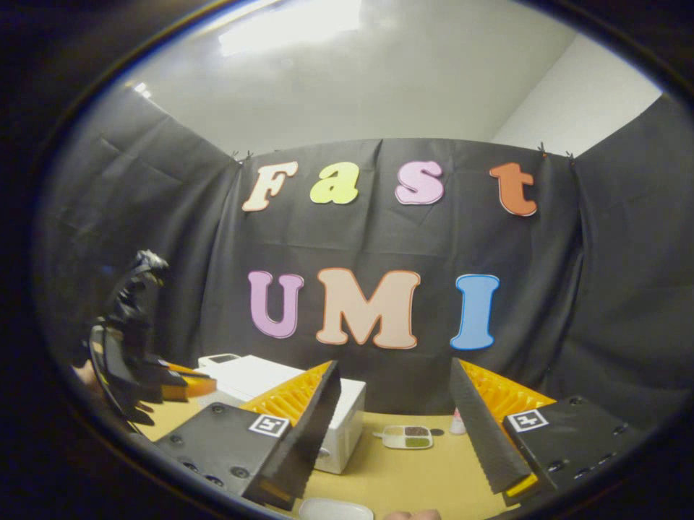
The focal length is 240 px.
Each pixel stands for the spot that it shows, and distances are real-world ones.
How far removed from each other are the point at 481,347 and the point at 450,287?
0.269 meters

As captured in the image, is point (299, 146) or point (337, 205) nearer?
point (337, 205)

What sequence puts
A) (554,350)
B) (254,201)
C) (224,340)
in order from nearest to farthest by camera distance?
(554,350)
(224,340)
(254,201)

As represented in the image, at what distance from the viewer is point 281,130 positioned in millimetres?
2289

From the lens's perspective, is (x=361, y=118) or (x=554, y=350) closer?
(x=554, y=350)

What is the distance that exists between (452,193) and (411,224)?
0.736 ft

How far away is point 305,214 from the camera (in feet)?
3.174

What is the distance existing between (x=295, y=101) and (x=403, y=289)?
2.378 metres

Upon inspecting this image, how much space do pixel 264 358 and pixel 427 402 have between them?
662 millimetres

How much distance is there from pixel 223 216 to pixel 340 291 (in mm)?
829

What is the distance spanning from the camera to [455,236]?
753mm

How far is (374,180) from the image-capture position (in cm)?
92.0

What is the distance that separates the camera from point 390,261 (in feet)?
2.645

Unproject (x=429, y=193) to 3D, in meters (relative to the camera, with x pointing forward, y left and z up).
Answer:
(0.833, -0.312, 0.302)

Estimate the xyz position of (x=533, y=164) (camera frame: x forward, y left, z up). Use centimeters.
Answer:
(69.7, -79.5, 50.6)

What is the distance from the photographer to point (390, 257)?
81.1cm

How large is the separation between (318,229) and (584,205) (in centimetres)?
112.9

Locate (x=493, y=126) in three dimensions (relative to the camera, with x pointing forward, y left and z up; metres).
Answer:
(1.760, -1.495, 1.710)

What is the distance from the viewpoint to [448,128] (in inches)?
78.88

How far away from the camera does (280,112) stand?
197.9cm

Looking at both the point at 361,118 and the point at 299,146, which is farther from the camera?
the point at 361,118

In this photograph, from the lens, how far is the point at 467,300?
0.687m

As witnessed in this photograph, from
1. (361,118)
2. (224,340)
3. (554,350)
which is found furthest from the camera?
(361,118)
